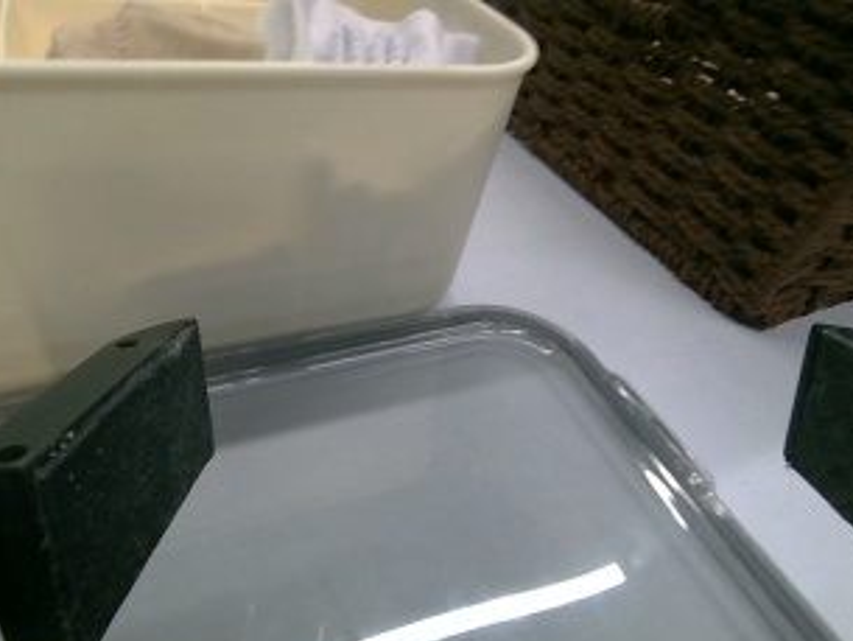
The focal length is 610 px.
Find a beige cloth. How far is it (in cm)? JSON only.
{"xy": [149, 34], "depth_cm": 12.0}
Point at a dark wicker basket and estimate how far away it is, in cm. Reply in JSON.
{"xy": [787, 132], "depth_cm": 17.9}
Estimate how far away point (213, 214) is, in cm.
12.5
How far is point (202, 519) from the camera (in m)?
0.124
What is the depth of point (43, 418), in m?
0.066
